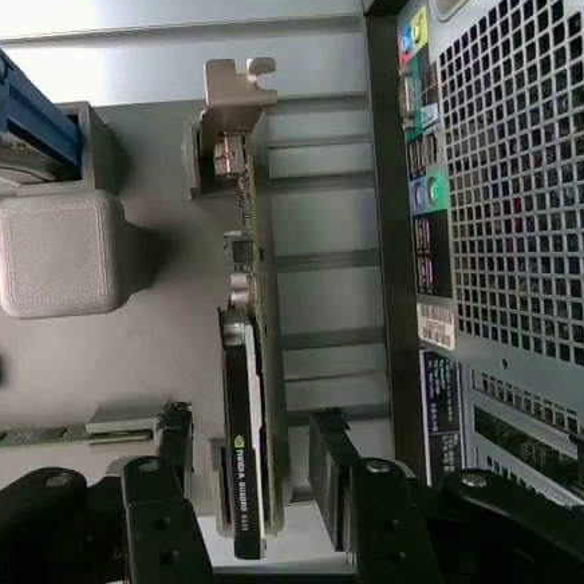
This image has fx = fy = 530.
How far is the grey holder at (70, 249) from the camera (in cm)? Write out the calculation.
Actual span ~ 2.8 cm
Edge pixels: (67, 193), (76, 314)
Apparent span = sqrt((76 - 67)**2 + (314 - 193)**2) = 121 px
Distance = focal length * actual span / apparent span = 530 * 2.8 / 121 = 12.3 cm
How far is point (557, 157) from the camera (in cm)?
14.3
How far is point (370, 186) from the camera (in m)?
0.265
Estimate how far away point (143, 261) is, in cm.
25.0
